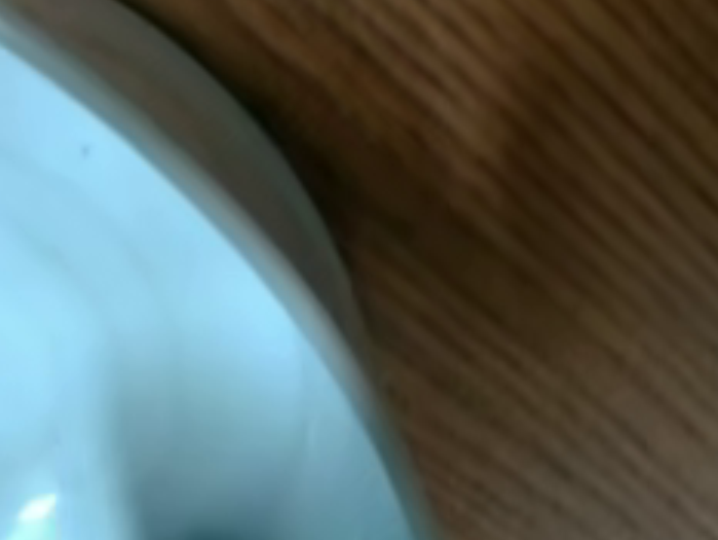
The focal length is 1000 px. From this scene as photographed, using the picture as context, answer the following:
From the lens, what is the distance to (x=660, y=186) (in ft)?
0.350

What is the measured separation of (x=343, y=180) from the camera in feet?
0.362

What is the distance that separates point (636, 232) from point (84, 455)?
0.070m

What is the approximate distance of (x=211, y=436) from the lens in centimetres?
11.9

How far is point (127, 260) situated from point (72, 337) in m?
0.013

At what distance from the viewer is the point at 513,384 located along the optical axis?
11.8cm

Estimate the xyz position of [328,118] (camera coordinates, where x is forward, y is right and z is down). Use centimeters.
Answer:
(10.8, -0.3, -1.6)

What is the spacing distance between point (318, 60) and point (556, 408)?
0.049 metres

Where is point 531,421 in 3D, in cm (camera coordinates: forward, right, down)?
(12.0, 2.1, 1.8)

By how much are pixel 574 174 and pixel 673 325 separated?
0.022m

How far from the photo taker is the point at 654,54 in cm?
10.1

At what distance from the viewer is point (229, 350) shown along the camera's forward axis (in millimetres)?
114

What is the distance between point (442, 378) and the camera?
11.9cm

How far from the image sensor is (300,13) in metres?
0.103

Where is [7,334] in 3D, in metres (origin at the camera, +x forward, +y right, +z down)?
(0.119, -0.040, 0.008)

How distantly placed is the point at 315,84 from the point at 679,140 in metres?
0.039

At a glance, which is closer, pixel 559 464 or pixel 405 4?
pixel 405 4

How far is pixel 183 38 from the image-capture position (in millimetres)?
106
